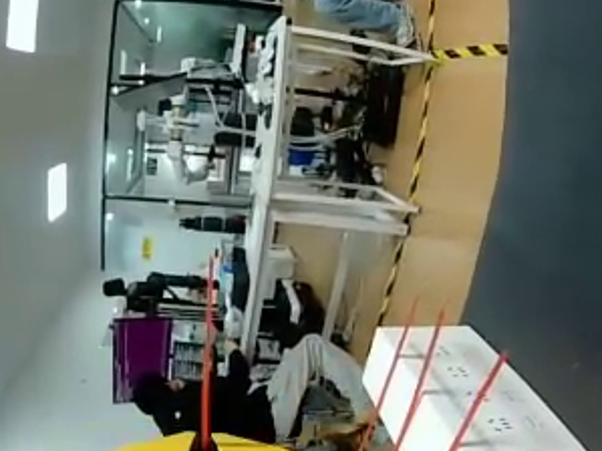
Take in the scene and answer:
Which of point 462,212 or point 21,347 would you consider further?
point 21,347

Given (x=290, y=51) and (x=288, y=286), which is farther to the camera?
(x=288, y=286)

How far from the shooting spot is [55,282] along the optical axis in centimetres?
414.4

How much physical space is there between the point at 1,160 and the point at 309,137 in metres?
2.386

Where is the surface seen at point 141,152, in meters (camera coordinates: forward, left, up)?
(5.434, 2.128, 1.029)

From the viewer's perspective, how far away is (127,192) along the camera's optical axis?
5600mm

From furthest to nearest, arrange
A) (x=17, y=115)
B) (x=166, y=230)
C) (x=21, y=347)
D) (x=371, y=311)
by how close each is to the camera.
(x=166, y=230), (x=21, y=347), (x=17, y=115), (x=371, y=311)

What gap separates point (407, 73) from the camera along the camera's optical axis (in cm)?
210.6

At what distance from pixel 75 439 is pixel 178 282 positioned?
156.2cm

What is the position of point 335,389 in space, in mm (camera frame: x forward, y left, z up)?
(2031, -197, -815)

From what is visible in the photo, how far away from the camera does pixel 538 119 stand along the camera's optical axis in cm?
32.9

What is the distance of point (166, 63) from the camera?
556.1 cm

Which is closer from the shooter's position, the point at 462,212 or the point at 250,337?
the point at 462,212

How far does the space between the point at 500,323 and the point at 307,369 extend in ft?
5.405

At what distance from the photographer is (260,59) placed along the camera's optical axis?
1807 mm

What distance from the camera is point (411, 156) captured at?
2.074 m

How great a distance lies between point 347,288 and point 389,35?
62.81 inches

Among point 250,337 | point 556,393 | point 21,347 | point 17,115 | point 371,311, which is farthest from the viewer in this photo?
point 21,347

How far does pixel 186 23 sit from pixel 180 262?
344.9 centimetres

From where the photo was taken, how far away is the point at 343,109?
111.08 inches

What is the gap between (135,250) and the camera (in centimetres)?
571.4

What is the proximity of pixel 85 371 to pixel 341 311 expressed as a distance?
8.425 feet

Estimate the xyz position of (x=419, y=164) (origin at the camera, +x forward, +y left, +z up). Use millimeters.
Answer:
(1989, -582, 295)
